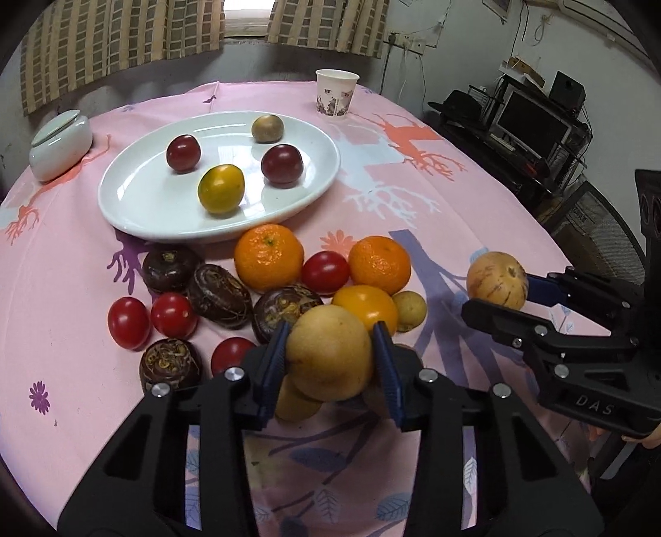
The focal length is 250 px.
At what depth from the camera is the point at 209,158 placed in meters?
0.26

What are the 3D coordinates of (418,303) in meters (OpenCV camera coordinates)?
(0.057, 0.027, 0.155)

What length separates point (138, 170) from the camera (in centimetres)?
21.5

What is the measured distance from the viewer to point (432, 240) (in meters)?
0.23

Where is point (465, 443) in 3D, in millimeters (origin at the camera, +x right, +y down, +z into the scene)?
(88, 118, 116)

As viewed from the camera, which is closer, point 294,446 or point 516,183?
point 294,446

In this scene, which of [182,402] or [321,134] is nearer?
[182,402]

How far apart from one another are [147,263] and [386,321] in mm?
156

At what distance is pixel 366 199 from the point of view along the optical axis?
0.826ft

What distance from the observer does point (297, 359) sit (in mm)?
96

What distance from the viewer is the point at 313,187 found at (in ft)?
0.74

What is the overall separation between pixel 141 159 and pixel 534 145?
1.64 m

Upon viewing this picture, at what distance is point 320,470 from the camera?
3.98 inches

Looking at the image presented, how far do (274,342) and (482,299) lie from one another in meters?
0.11

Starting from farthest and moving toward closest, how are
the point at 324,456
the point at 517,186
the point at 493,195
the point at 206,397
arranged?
the point at 517,186 > the point at 493,195 > the point at 324,456 > the point at 206,397

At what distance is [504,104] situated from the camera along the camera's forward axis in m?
1.04

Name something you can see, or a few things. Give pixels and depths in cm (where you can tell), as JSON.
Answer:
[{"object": "paper cup", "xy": [336, 93], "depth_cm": 34.3}, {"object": "tan round fruit", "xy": [329, 351], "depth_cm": 9.5}, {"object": "monitor", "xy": [529, 124]}, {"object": "white lidded jar", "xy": [60, 143]}, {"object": "white oval plate", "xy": [136, 207], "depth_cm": 18.5}]

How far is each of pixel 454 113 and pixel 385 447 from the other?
133.2 cm
